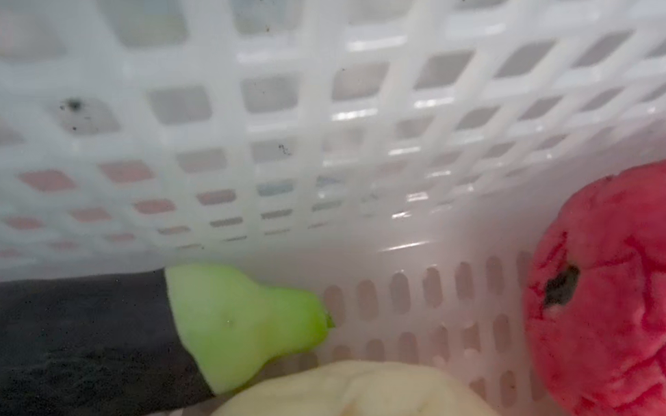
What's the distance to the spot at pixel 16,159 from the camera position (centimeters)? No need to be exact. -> 6 cm
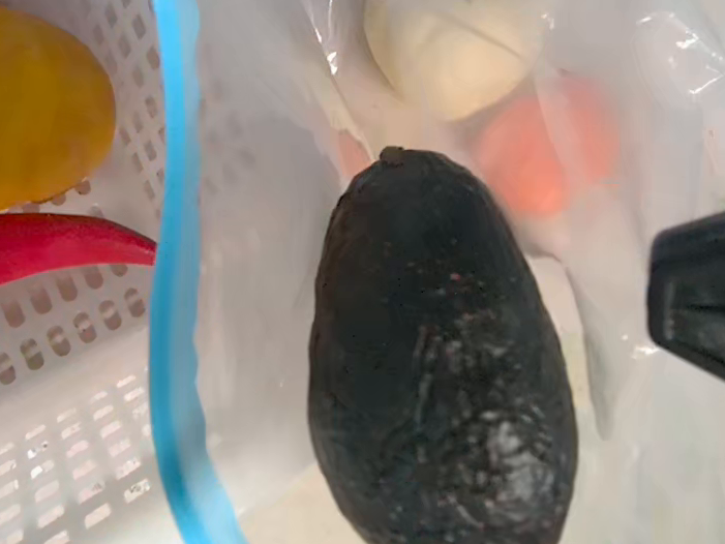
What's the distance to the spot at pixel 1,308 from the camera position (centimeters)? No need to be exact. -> 25 cm
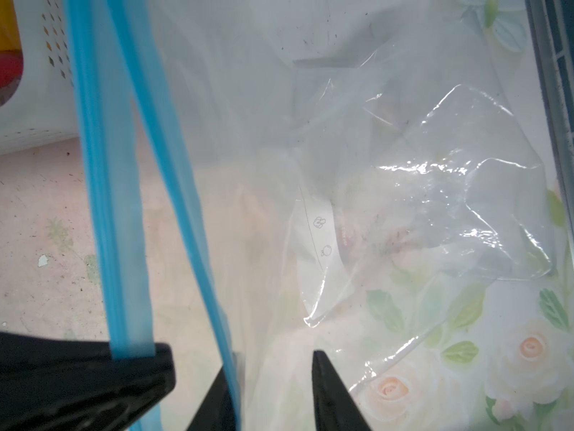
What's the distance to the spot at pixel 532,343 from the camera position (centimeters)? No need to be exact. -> 26 cm
